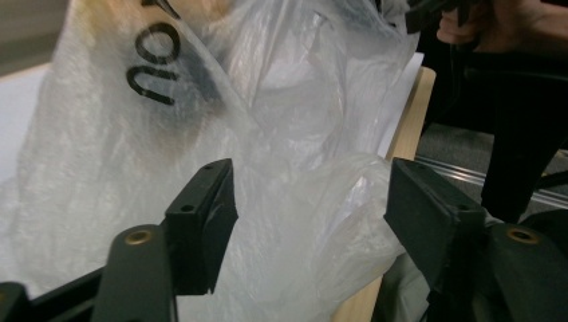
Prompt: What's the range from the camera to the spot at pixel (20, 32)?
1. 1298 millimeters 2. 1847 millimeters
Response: 1. 1298 millimeters

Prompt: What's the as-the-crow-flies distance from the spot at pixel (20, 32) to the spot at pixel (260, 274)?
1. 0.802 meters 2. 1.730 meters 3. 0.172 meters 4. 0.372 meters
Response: 2. 1.730 meters

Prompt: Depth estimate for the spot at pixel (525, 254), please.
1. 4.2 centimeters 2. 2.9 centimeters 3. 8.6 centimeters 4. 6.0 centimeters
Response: 4. 6.0 centimeters

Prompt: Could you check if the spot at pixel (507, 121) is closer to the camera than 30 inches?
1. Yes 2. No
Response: 1. Yes

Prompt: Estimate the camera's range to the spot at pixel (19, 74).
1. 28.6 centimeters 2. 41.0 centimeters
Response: 2. 41.0 centimeters

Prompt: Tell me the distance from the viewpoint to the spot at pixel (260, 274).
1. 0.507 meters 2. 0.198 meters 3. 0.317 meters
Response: 2. 0.198 meters

